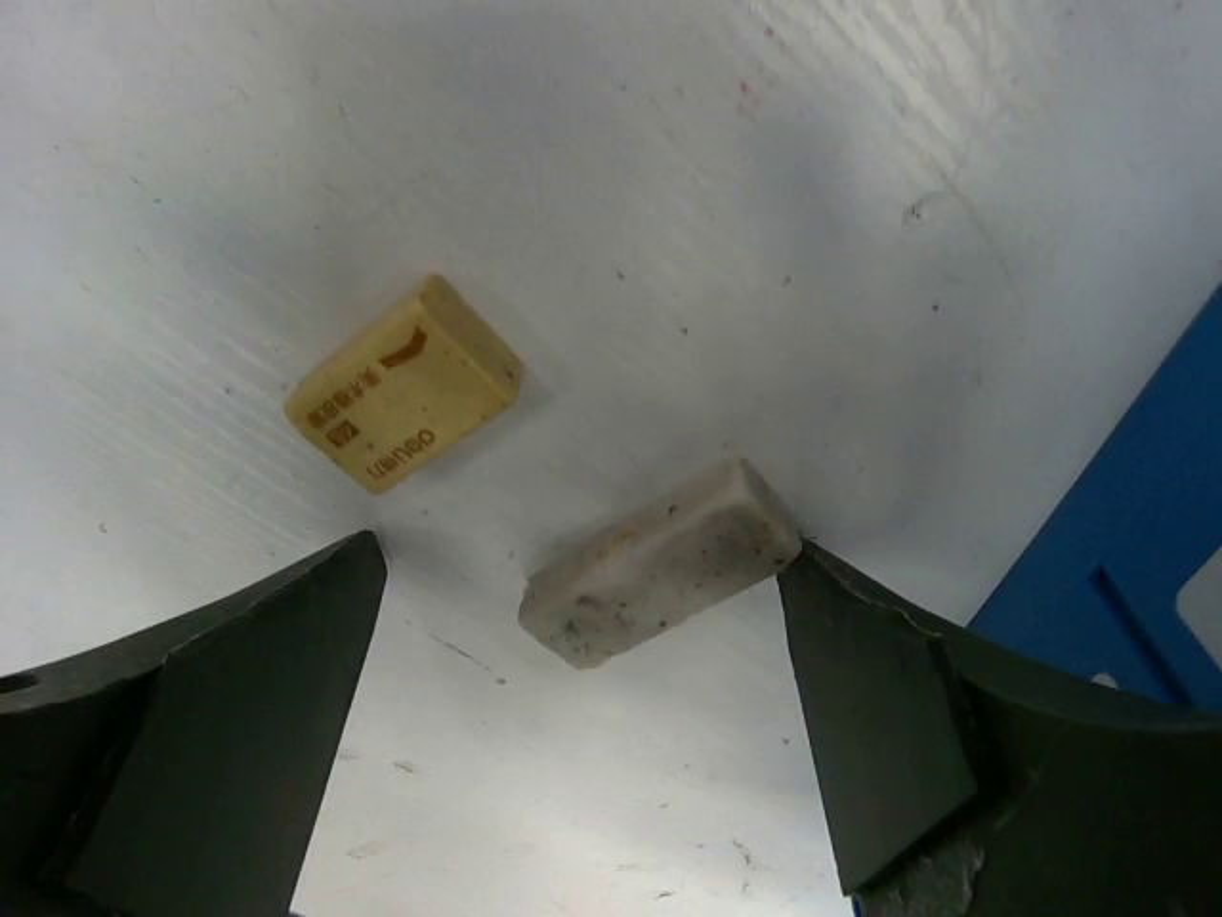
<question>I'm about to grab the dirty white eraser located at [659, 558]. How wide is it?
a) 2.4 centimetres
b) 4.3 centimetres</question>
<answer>a)</answer>
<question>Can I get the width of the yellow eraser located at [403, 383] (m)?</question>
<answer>0.022 metres</answer>
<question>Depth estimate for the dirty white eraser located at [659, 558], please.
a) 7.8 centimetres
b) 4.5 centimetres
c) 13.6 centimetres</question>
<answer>c)</answer>
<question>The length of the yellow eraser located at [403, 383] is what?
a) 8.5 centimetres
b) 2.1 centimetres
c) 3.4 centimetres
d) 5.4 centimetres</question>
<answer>c)</answer>
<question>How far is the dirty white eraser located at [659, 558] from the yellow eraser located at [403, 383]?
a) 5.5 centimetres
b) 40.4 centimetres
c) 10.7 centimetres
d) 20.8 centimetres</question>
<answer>a)</answer>
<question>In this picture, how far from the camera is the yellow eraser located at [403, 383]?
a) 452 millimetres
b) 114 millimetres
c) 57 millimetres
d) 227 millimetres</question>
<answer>b)</answer>
